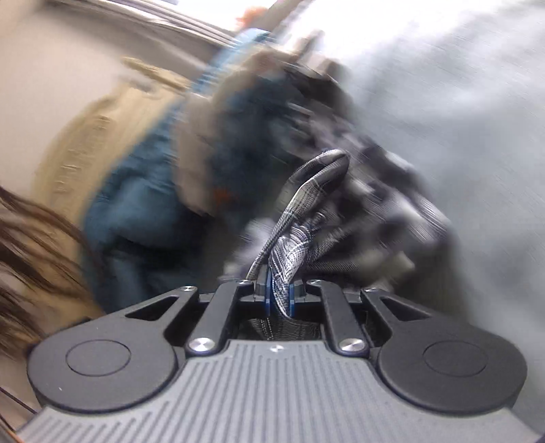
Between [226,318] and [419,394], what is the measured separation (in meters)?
0.057

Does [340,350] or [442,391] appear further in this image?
[340,350]

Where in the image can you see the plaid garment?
(307, 204)

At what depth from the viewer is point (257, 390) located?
0.045 metres

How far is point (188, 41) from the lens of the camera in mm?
1522

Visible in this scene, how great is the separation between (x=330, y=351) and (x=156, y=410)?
0.146ft

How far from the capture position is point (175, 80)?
1443mm

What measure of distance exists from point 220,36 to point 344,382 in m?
2.110

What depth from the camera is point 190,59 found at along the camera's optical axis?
1.578 m

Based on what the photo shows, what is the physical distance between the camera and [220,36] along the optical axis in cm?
158.3

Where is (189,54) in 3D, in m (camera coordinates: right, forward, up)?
(-0.648, 1.570, 1.188)

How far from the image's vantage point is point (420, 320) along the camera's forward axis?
63 millimetres

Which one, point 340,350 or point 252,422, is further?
point 340,350

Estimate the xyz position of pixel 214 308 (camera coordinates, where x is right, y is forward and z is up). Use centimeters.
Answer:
(-2.0, 7.7, -3.1)

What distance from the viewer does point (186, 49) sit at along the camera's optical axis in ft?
5.094

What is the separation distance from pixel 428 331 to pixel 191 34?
2072mm

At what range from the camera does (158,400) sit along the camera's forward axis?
0.127ft
